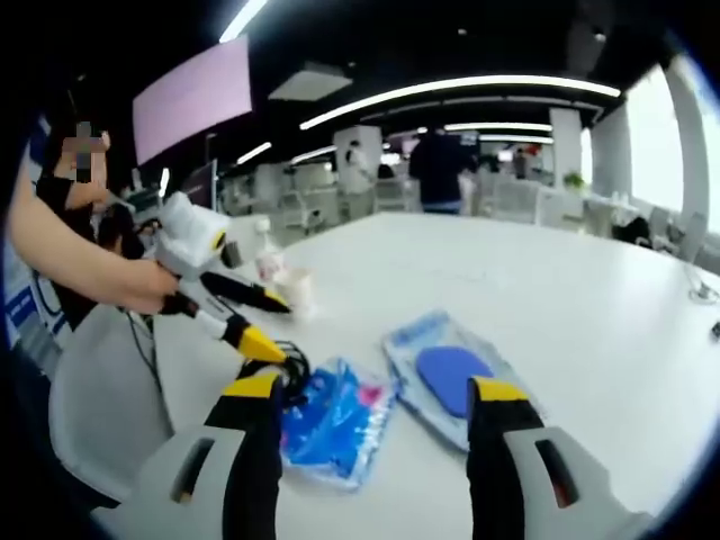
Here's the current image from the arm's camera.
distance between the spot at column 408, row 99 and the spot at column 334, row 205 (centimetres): 287.2
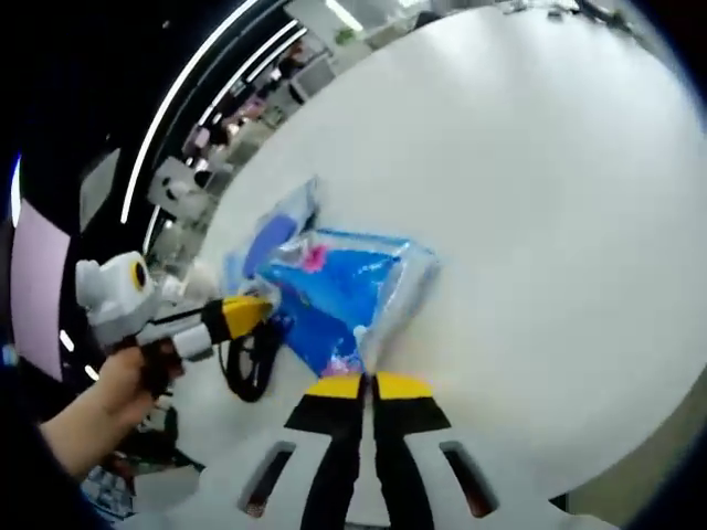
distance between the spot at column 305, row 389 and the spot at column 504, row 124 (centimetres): 27.1
